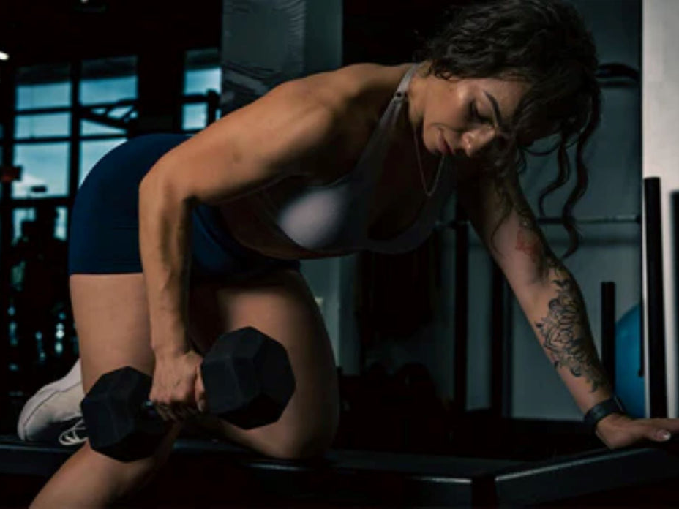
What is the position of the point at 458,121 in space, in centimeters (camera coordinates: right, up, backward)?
(16, 18, -124)

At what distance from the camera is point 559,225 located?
5075 mm

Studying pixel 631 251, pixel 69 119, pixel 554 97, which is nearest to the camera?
pixel 554 97

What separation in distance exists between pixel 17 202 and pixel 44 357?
204cm

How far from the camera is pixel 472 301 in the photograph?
5.36 m

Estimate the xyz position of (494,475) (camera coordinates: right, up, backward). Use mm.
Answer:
(230, -329, -1391)

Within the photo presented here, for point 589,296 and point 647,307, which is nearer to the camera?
point 647,307

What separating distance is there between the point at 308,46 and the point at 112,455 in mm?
2705

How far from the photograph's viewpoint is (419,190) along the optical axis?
1.49m

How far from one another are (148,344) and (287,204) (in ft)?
1.15

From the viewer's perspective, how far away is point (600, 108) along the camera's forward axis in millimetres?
1350

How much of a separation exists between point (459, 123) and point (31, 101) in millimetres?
8356

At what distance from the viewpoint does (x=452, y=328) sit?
5516mm

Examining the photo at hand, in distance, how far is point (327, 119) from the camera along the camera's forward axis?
49.2 inches

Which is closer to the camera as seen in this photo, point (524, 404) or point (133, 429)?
point (133, 429)

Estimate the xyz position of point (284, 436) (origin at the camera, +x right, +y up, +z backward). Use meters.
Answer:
(-0.10, -0.34, -1.73)

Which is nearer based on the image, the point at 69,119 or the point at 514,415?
the point at 514,415

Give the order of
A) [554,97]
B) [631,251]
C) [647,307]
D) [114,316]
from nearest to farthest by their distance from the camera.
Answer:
[554,97], [114,316], [647,307], [631,251]

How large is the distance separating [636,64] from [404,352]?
2.07m

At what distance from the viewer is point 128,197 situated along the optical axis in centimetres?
161

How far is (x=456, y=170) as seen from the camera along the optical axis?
153cm

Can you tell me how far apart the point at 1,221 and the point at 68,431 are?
5959 mm

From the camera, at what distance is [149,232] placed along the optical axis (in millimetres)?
1286
